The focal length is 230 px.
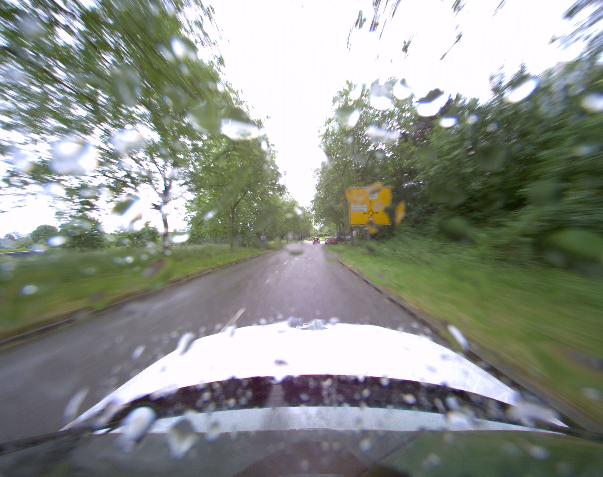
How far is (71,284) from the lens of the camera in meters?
6.90

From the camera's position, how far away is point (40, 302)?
5.14 metres

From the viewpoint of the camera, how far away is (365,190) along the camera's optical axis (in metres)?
15.2

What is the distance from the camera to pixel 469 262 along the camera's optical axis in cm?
711

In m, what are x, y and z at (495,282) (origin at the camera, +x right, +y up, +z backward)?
(4.34, -1.02, -5.15)

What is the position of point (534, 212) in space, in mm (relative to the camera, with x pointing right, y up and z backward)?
(6640, 698, -6561)

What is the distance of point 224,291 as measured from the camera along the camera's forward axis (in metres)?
6.90

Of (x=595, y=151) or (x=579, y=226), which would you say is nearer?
(x=579, y=226)

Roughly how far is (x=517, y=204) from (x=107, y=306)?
58.5ft

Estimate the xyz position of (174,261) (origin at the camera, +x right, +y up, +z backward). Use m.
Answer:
(-7.80, -1.42, -13.42)

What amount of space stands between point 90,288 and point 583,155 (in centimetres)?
1589

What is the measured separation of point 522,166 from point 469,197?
3.19m

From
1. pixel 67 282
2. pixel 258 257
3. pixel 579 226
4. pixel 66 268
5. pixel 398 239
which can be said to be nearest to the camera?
pixel 579 226

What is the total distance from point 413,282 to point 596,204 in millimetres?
5533

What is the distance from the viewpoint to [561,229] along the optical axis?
6.05 m

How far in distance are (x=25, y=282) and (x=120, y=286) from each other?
113 inches

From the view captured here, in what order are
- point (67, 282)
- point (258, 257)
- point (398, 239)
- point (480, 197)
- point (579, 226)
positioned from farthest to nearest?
point (258, 257)
point (398, 239)
point (480, 197)
point (67, 282)
point (579, 226)

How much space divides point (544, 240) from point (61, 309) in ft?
40.0

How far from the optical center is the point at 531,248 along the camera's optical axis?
666 cm

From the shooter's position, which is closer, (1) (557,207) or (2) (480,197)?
(1) (557,207)

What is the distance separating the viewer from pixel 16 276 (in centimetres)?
648

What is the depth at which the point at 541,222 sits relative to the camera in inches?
252

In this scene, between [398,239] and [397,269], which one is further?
[398,239]
